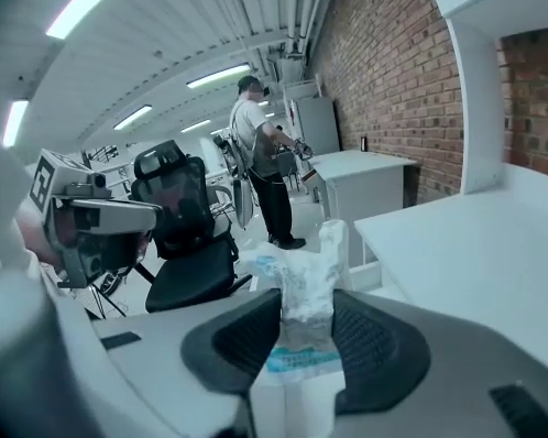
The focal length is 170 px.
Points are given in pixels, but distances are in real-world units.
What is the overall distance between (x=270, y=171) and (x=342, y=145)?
1.405 metres

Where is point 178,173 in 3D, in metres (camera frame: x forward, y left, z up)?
(1.006, 0.618, 0.281)

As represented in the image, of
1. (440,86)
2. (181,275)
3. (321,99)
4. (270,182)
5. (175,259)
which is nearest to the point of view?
(440,86)

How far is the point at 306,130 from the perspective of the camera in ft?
6.789

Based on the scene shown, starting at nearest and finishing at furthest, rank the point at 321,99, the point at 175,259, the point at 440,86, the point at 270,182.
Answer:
1. the point at 440,86
2. the point at 175,259
3. the point at 270,182
4. the point at 321,99

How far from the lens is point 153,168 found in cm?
96.9

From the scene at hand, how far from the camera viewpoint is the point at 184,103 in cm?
358.0

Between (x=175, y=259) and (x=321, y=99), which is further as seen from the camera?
(x=321, y=99)

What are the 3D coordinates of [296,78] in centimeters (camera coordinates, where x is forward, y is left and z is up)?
(307.4, -39.3, 323.0)

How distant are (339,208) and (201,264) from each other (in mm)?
879

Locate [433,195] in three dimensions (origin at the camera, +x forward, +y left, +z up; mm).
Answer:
(686, -908, 126)

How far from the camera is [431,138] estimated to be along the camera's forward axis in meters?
0.576

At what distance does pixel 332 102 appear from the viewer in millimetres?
1961

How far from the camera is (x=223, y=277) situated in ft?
2.676

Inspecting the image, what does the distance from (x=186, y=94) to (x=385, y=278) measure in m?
4.631

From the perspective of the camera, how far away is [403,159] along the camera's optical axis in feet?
2.793

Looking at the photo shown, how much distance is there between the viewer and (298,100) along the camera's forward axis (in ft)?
6.235

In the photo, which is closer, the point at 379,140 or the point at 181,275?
the point at 181,275

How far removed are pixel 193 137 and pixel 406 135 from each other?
4.756 meters

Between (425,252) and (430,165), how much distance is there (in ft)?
2.735

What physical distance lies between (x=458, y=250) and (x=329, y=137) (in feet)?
7.501

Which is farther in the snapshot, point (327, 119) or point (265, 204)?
point (327, 119)

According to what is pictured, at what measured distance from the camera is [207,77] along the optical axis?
90.58 inches
